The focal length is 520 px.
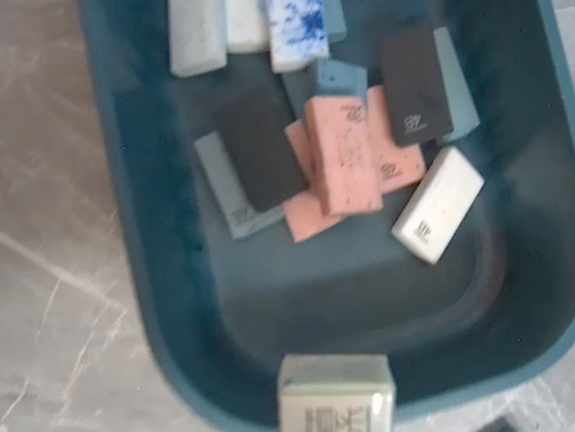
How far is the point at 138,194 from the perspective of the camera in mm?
188

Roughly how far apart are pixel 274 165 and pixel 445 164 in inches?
2.95

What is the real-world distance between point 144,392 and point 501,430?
16.4 centimetres

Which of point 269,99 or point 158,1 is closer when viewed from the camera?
point 269,99

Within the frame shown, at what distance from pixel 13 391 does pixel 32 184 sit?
0.281ft

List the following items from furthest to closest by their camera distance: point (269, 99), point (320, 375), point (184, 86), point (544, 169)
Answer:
point (184, 86) > point (269, 99) > point (544, 169) > point (320, 375)

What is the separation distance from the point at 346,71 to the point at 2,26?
0.160m

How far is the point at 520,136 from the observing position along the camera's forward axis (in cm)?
21.1

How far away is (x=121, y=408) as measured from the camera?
0.767ft

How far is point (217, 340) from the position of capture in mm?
224

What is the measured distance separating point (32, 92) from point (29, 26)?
1.15 inches

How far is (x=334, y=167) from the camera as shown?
8.04 inches

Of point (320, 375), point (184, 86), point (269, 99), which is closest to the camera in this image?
point (320, 375)

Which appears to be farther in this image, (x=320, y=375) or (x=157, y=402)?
(x=157, y=402)

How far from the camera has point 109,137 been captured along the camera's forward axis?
183 mm

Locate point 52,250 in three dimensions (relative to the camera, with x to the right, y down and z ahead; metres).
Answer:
(-0.104, 0.016, 0.245)

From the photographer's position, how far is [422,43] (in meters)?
0.223

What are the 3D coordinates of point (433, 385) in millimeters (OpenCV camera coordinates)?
(53, 57, 179)

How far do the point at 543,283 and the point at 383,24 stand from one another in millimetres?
135

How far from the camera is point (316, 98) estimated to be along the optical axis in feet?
0.681

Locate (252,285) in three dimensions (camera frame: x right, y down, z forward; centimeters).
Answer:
(-1.5, 3.0, 23.6)

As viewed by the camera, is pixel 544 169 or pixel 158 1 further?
pixel 158 1

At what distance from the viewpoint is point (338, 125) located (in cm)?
20.8
